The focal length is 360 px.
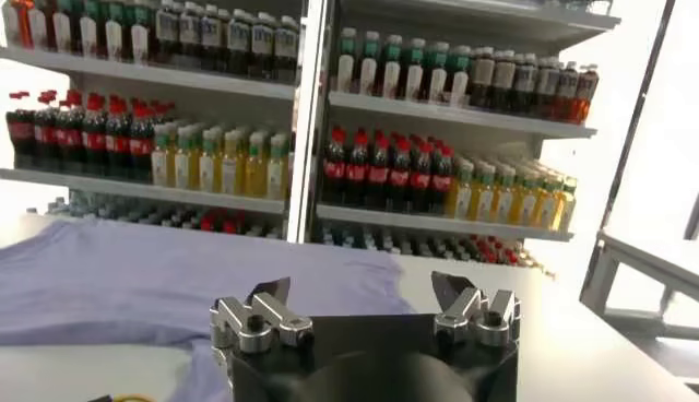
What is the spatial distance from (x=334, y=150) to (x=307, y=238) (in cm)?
29.0

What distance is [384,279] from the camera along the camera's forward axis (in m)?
0.54

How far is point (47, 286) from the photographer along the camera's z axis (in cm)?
40.7

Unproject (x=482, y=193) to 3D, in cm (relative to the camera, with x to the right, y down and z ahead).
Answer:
(42.4, -3.8, 119.3)

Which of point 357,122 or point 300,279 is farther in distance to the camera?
point 357,122

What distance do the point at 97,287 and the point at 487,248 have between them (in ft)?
3.94

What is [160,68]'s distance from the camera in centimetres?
106.9

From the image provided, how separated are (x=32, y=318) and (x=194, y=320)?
0.15 meters

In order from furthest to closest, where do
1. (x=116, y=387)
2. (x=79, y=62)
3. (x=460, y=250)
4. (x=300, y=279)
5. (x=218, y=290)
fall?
(x=460, y=250) → (x=79, y=62) → (x=300, y=279) → (x=218, y=290) → (x=116, y=387)

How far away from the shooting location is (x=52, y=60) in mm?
1067

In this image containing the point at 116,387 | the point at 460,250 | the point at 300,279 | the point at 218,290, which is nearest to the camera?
the point at 116,387

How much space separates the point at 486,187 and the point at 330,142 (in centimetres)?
53.5

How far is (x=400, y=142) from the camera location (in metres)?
1.19

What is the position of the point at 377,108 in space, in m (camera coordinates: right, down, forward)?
(0.074, -0.300, 1.127)

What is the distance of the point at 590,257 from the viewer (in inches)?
47.86

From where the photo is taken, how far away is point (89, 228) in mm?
566

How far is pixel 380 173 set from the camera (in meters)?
1.17

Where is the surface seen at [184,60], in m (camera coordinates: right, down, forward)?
(-0.521, -0.444, 1.105)

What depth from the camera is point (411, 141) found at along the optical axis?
4.278ft

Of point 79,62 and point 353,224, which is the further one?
point 353,224

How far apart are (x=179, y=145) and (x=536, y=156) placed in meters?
1.38

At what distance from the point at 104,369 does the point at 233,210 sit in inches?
42.89

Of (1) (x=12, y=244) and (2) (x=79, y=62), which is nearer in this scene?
(1) (x=12, y=244)
